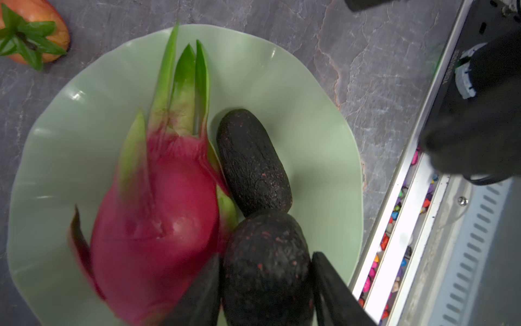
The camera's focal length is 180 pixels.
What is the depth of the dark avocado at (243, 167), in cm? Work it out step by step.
Real size ≈ 4.4 cm
Endpoints: (224, 175), (277, 154)
Size in pixels = √((277 - 224)² + (175 - 154)²) = 57 px
Depth = focal length × real size / size in pixels = 180 × 4.4 / 57 = 13.9 cm
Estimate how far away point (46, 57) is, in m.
0.163
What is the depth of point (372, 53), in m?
0.207
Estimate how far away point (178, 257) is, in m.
0.094
